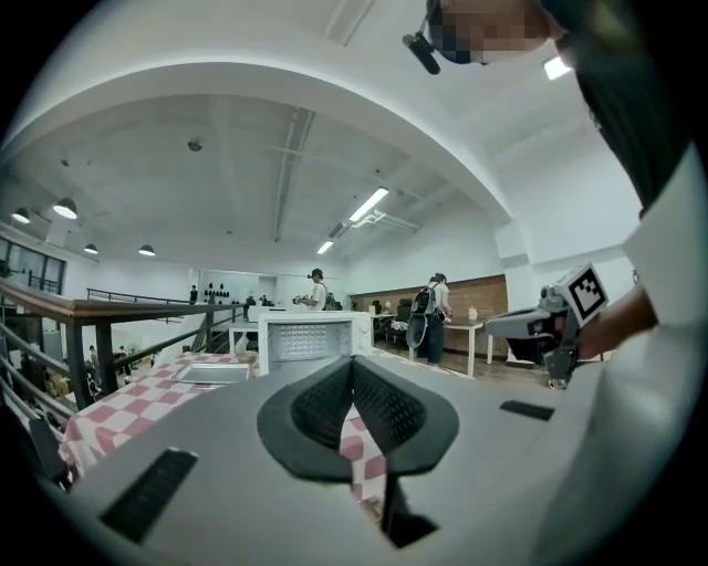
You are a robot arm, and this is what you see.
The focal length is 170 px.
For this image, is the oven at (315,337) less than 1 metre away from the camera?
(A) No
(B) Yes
B

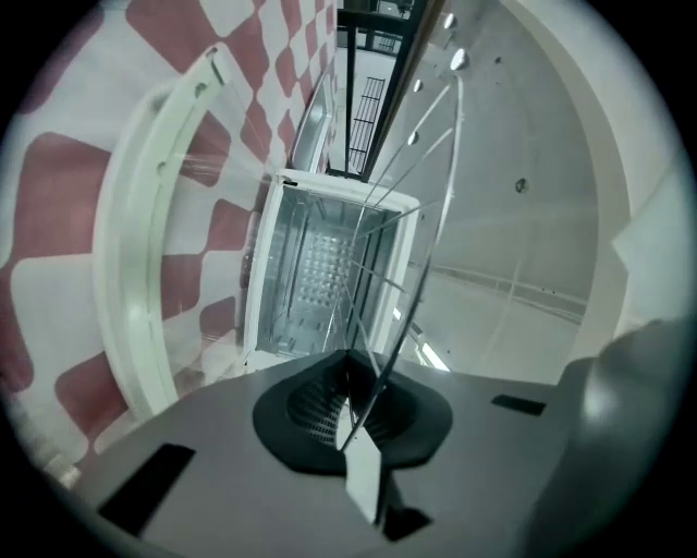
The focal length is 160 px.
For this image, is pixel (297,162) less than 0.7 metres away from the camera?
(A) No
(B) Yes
B

